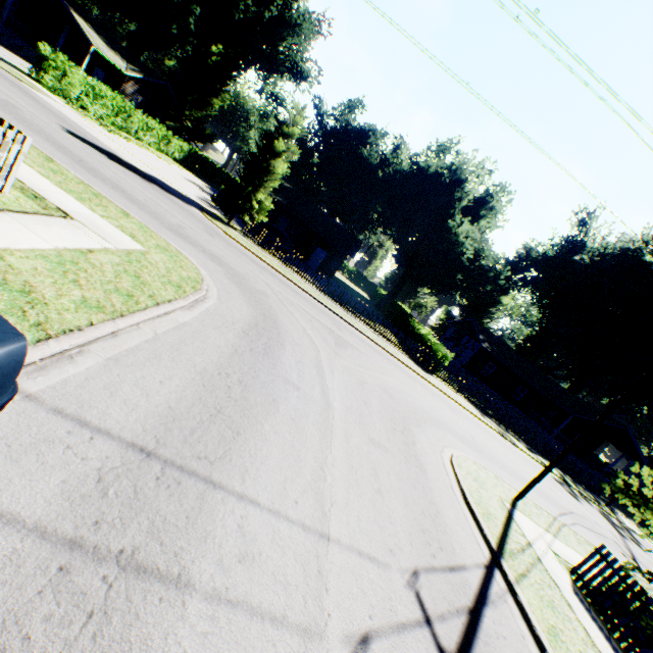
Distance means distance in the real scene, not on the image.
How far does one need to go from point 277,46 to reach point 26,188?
50596mm

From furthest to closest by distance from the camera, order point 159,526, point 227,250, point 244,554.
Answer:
1. point 227,250
2. point 244,554
3. point 159,526

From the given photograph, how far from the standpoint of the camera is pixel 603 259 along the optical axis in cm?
5672

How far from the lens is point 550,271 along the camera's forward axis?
52531 mm

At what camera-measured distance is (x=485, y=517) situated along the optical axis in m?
8.31

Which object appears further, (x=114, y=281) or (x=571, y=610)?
(x=571, y=610)

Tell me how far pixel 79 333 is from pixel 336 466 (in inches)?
186

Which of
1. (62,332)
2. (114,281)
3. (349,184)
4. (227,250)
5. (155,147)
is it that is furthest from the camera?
(349,184)

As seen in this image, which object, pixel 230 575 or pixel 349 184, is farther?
pixel 349 184

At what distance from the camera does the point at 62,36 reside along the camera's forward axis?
2877 centimetres

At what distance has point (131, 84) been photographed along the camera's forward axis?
34.6 m

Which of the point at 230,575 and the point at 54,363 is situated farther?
the point at 54,363

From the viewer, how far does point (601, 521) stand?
1870 centimetres

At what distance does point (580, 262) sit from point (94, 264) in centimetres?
6514

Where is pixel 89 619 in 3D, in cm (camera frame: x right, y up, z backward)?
(-174, -215, -239)

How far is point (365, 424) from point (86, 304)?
264 inches

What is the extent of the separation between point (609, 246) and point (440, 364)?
53.2 m

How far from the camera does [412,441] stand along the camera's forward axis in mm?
9898

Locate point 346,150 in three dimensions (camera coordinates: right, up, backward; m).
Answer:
(3.25, 28.77, -53.38)

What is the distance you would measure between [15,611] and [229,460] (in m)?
2.46

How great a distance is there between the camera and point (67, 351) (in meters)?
4.39

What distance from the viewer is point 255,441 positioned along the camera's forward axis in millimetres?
5270

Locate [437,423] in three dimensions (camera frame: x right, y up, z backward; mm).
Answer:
(4580, -4031, -13508)
